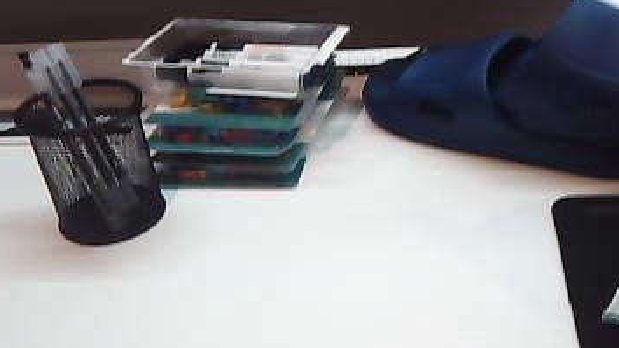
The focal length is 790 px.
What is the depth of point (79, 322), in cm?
53.3
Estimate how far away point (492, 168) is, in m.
0.646
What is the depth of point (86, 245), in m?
0.606
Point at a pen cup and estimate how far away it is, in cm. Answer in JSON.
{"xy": [95, 163], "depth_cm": 57.2}
